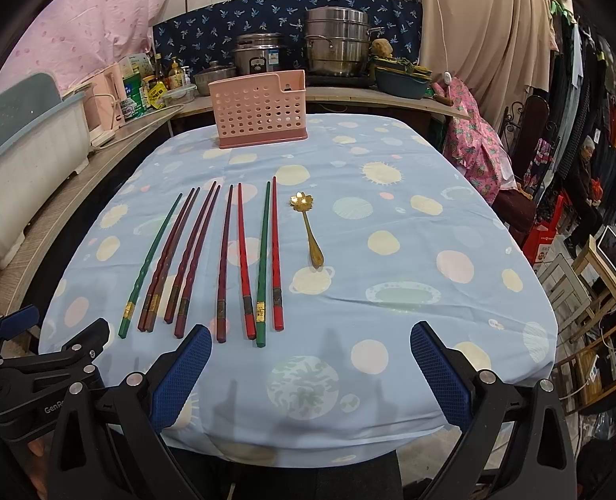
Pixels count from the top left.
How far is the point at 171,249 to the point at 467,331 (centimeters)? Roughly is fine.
32 centimeters
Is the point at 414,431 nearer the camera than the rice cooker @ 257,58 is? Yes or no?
Yes
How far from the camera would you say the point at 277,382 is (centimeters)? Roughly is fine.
16 centimeters
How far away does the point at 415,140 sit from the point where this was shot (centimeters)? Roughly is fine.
48 centimeters
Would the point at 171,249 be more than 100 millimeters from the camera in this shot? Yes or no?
Yes
